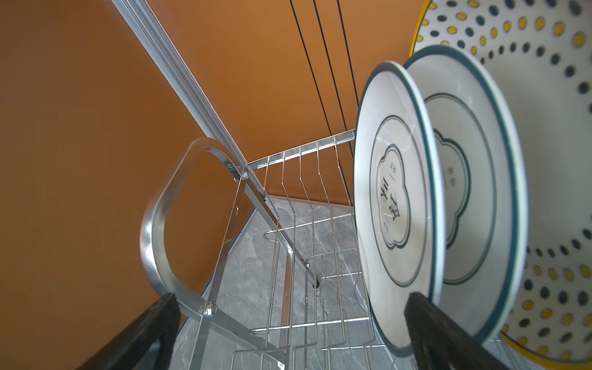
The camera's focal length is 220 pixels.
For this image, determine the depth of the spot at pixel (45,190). The spot at pixel (45,190) sits about 38.1 cm away.
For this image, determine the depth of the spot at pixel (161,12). The spot at pixel (161,12) sits about 45.6 cm away.
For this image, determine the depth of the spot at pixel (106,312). The spot at pixel (106,312) sits about 47.0 cm away.
